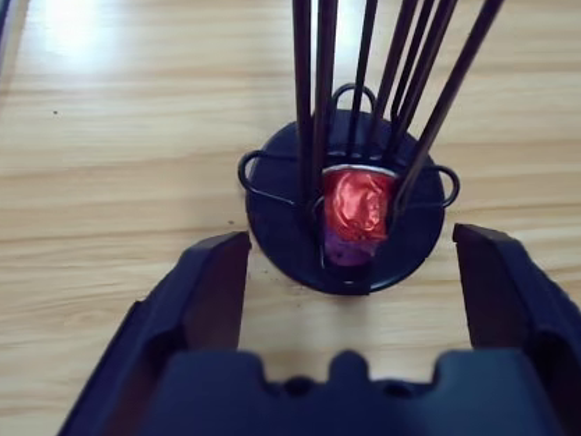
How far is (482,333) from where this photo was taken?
3.89 inches

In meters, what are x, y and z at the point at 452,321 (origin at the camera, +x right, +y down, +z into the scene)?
(0.087, 0.056, 0.211)

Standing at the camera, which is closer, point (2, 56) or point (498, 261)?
point (498, 261)

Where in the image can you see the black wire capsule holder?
(414,237)

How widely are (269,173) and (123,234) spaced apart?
3.31 inches

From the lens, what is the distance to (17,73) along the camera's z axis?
0.274 m

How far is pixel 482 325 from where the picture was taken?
9.9 centimetres

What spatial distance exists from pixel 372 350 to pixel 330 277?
0.044m

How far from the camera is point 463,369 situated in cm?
5.5

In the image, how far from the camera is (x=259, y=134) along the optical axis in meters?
0.256

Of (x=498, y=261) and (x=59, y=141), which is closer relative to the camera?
(x=498, y=261)

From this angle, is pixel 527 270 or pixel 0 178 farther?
pixel 0 178

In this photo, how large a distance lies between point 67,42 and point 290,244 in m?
0.190

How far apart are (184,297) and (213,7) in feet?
0.831

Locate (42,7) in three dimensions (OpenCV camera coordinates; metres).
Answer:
(-0.154, -0.131, 0.292)

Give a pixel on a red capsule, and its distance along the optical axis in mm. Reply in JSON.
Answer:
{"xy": [357, 212], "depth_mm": 155}

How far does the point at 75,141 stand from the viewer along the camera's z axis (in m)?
0.256

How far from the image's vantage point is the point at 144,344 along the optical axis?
80 mm

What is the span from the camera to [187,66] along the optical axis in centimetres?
27.4
